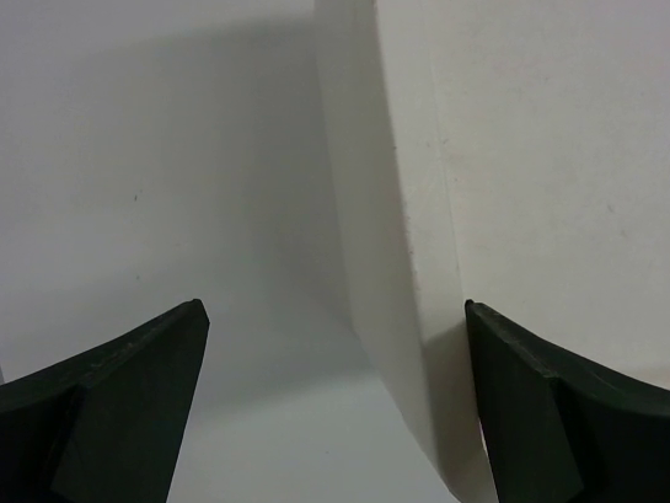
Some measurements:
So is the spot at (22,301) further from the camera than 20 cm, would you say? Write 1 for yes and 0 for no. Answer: 1
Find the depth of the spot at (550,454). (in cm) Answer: 8.4 cm.
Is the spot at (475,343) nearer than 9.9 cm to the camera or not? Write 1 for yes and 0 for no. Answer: 0
